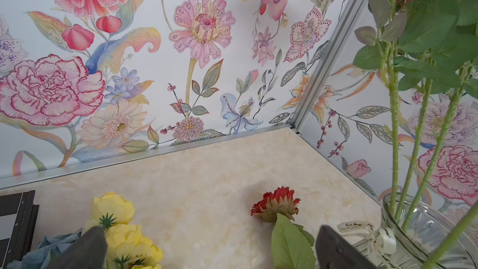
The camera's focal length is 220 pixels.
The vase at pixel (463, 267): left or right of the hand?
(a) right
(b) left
a
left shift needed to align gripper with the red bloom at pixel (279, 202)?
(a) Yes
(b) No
b
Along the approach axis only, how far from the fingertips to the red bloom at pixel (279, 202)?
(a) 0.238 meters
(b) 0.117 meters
a
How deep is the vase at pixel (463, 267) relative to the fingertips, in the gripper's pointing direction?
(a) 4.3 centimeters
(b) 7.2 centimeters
b
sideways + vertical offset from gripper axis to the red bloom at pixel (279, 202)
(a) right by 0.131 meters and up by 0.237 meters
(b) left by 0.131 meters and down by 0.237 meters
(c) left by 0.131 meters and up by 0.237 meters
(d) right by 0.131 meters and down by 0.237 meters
d
